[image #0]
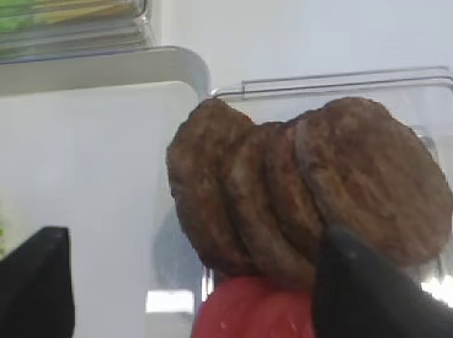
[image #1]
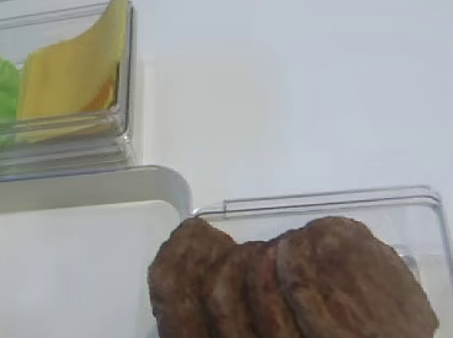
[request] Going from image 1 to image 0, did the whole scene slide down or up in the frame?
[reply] up
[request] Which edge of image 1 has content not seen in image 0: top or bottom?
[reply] top
